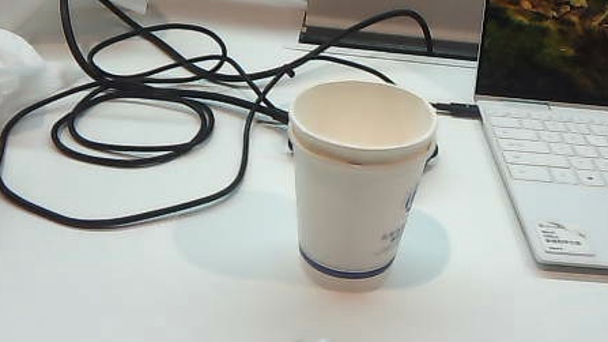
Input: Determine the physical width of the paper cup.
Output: 0.060 meters
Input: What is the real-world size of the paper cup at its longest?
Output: 0.110 meters
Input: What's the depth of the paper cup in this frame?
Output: 0.284 meters
